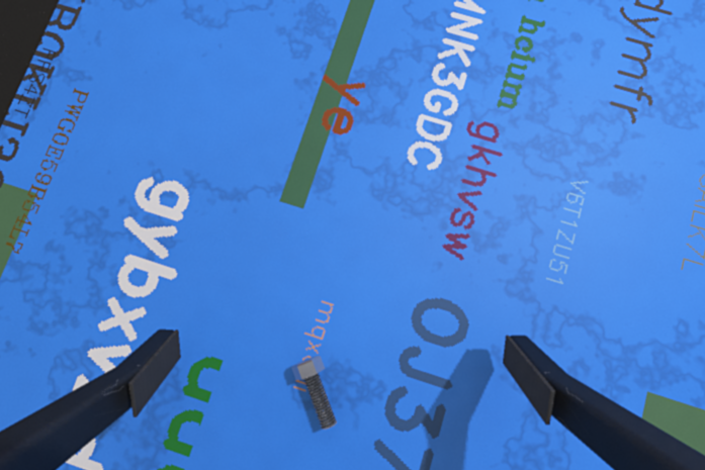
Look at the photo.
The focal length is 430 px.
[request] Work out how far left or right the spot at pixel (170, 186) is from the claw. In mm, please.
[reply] Left by 66 millimetres
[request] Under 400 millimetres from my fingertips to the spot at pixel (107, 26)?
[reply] Yes
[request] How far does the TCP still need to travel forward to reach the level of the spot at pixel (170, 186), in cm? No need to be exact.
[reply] 3 centimetres
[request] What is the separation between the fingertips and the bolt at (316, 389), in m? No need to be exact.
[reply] 0.02 metres
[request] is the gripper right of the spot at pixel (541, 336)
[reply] No
